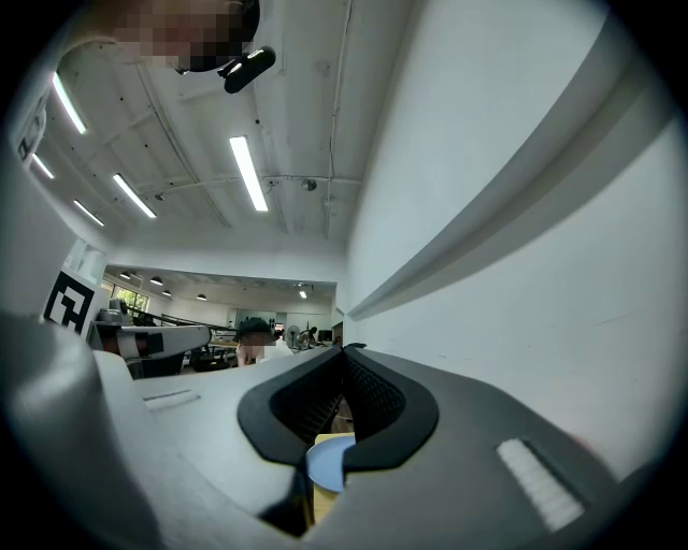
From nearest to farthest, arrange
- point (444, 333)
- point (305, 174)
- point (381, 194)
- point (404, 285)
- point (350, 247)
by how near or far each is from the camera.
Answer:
point (444, 333), point (404, 285), point (381, 194), point (305, 174), point (350, 247)

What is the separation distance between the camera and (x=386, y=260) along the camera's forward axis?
1119 millimetres

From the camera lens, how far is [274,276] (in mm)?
3126

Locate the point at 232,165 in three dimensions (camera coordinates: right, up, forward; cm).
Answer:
(-184.2, 166.9, 209.3)

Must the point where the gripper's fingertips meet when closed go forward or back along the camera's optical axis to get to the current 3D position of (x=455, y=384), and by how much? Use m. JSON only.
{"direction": "back", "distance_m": 0.053}

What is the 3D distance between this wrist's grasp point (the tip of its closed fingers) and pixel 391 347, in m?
1.383

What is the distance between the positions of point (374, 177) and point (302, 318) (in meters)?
4.572

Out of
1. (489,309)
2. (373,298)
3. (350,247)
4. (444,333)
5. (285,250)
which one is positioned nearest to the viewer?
(489,309)

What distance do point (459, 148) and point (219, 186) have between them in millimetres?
3603

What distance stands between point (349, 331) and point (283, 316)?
290.9cm

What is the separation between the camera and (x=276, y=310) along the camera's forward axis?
474.7cm

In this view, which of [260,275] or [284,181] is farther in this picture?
[260,275]

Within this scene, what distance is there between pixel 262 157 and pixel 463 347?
3.025m

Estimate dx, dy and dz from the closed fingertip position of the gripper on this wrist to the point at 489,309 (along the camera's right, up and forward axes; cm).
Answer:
(52.9, -10.2, 34.7)

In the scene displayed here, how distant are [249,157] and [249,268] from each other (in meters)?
2.274

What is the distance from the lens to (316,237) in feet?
11.907

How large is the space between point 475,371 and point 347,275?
2.752 metres

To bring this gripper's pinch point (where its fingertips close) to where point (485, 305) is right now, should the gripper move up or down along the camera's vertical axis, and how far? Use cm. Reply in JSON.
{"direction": "down", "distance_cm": 9.1}

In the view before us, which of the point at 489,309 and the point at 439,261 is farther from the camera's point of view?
the point at 439,261

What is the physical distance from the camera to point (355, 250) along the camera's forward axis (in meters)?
2.369

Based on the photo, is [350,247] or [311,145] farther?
[350,247]

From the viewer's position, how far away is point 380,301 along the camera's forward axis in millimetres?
1657

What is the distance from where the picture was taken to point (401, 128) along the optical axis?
862mm

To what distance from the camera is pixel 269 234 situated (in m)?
3.469

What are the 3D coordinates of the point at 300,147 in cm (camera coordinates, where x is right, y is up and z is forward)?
(-58.4, 159.1, 182.7)

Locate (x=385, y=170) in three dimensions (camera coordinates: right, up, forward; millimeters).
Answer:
(337, 795, 1191)

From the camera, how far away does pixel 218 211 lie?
3001 millimetres
